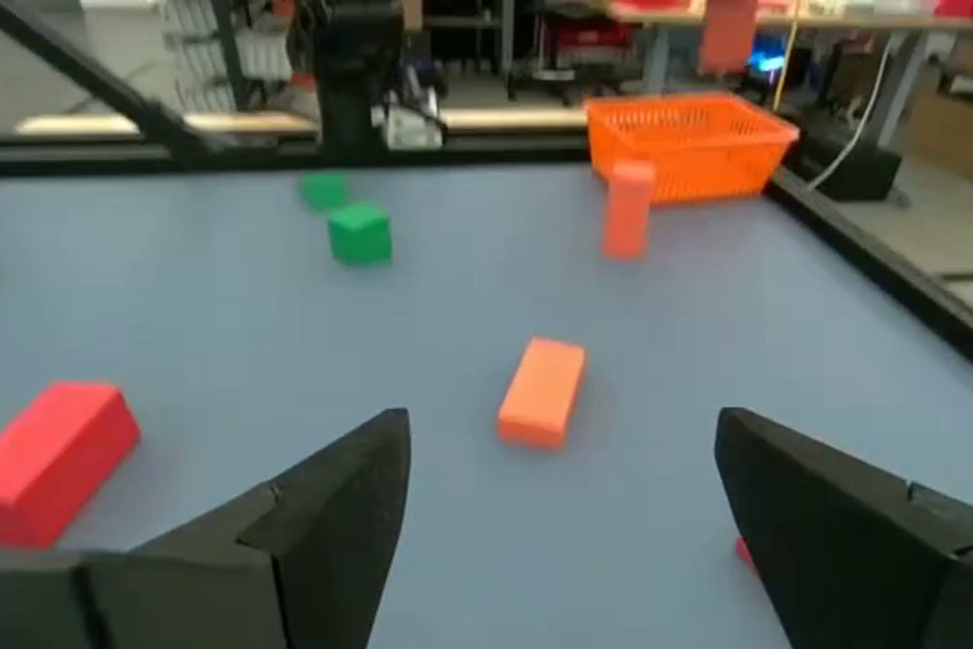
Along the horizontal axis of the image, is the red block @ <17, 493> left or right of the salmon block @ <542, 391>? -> left
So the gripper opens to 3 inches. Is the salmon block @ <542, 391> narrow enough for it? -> yes
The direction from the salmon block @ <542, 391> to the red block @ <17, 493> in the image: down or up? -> down
